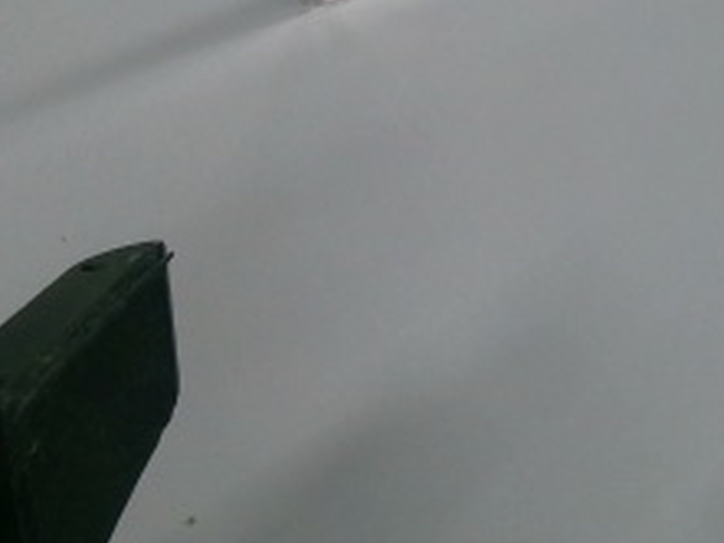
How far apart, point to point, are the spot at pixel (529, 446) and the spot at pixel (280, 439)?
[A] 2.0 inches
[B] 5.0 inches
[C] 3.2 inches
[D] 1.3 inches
A
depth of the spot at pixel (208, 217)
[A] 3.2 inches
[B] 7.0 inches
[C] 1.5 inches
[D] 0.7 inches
B
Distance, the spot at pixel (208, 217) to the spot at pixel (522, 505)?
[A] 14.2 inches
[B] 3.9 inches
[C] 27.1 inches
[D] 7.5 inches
B
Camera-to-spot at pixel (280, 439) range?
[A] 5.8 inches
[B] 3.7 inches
A
